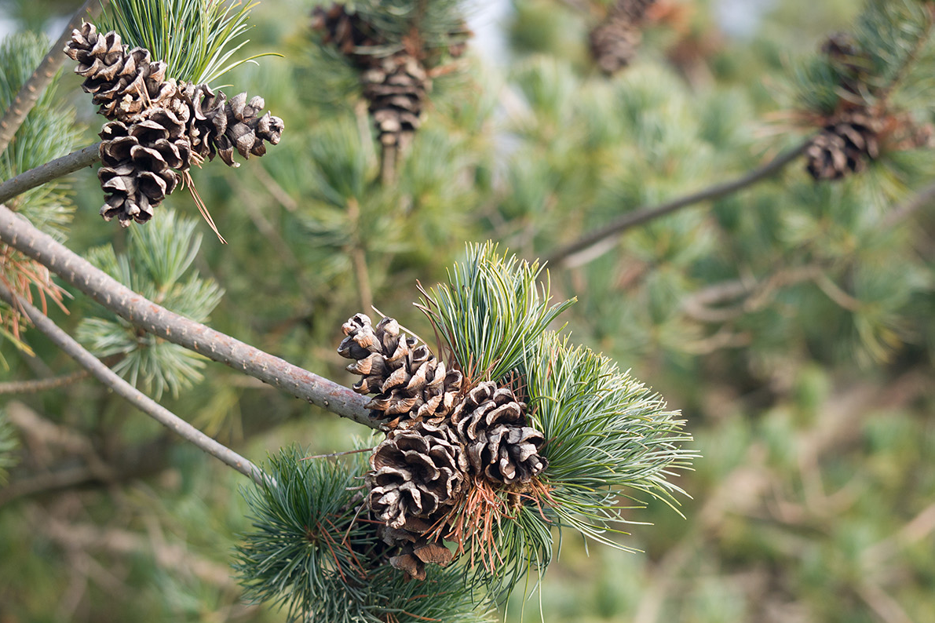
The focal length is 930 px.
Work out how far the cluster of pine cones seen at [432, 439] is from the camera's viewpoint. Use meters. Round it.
0.40 meters

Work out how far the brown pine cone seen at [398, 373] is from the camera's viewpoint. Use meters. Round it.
0.39 meters

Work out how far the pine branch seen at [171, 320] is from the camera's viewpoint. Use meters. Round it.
0.44 meters

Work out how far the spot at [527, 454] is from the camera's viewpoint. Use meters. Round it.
0.40 meters

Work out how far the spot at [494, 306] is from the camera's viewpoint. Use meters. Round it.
0.42 meters

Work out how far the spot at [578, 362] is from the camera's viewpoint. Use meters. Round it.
0.42 meters

